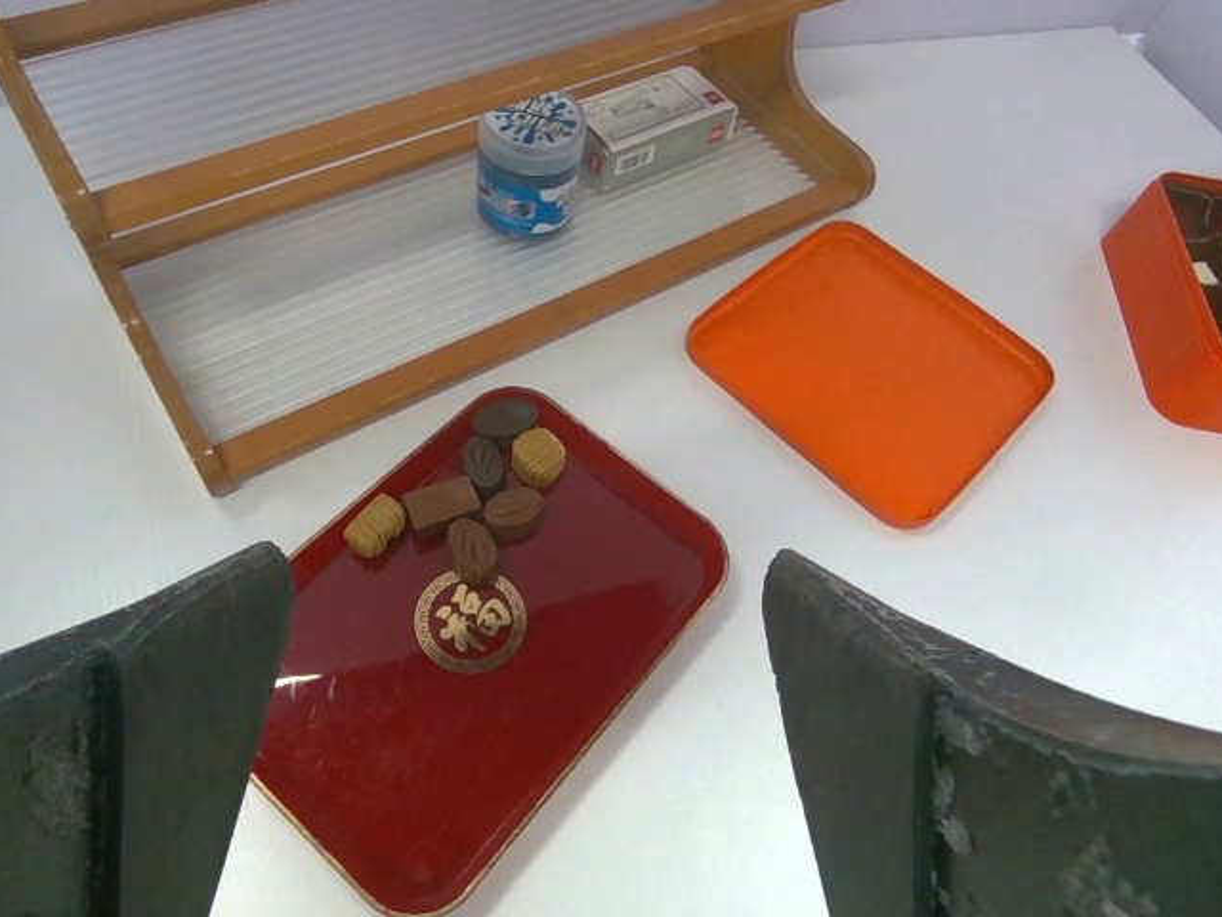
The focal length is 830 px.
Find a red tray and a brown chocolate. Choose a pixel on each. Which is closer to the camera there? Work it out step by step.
Red tray: at (415, 755), depth ≈ 37.8 cm
Brown chocolate: at (443, 501), depth ≈ 43.0 cm
Depths: 37.8 < 43.0
Closer: red tray
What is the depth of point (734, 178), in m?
0.606
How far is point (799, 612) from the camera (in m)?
0.127
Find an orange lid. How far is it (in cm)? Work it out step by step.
Pixel: (871, 363)
Opposite edges: (763, 271), (988, 460)
Apparent size = √((988 - 763)² + (460 - 271)²) = 294 px
Real size ≈ 18.7 cm
Depth = focal length · real size / apparent size = 830 · 18.7 / 294 = 52.8 cm
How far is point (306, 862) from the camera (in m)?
0.351
